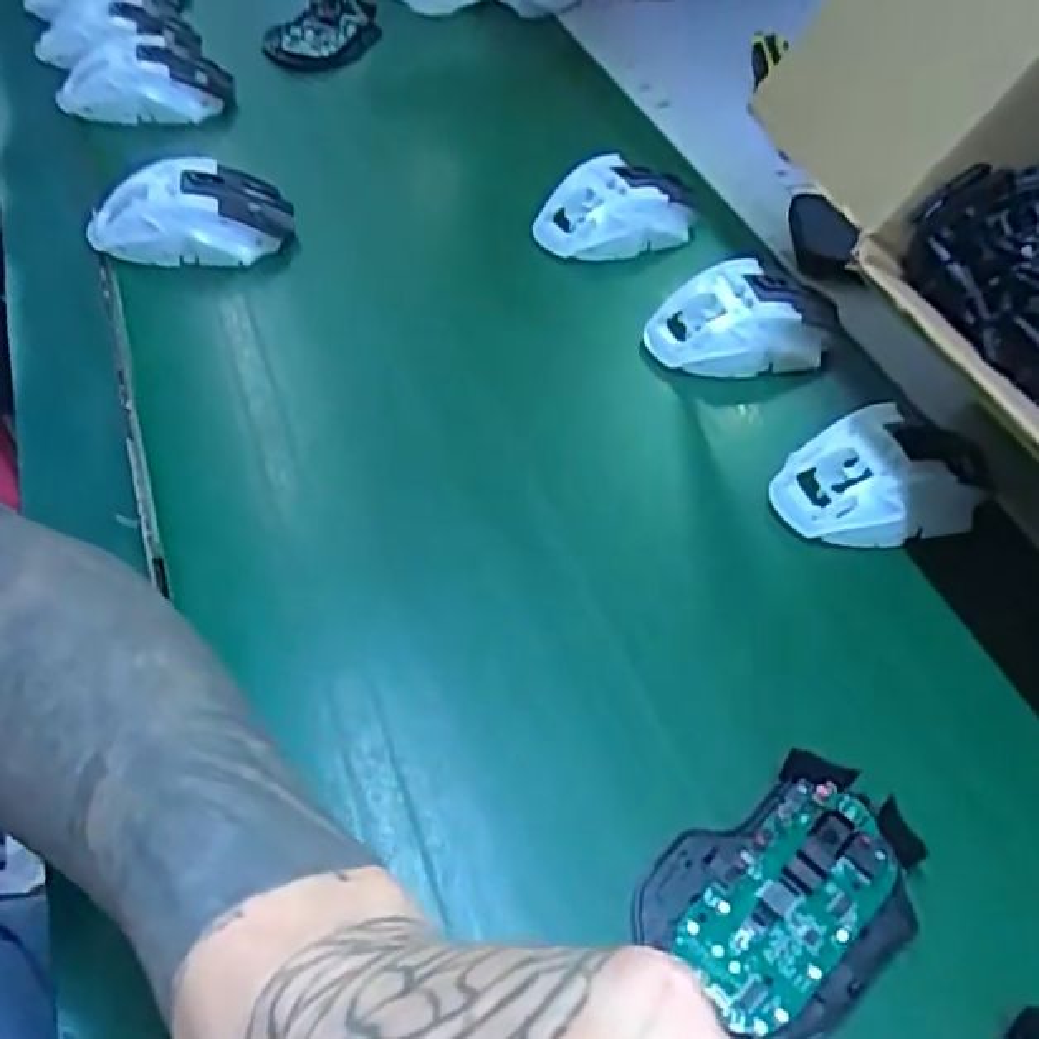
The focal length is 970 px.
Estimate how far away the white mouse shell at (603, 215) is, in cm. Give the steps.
Edges: (531, 228), (695, 215)
Actual span: about 10.5 cm
Span in the image = sqrt((695 - 531)^2 + (228 - 215)^2) = 165 px
Distance = focal length * actual span / span in the image = 970 * 10.5 / 165 = 61.7 cm
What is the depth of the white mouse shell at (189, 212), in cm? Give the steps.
Edges: (92, 212), (294, 216)
Actual span: about 11.7 cm
Span in the image = sqrt((294 - 92)^2 + (216 - 212)^2) = 202 px
Distance = focal length * actual span / span in the image = 970 * 11.7 / 202 = 56.2 cm
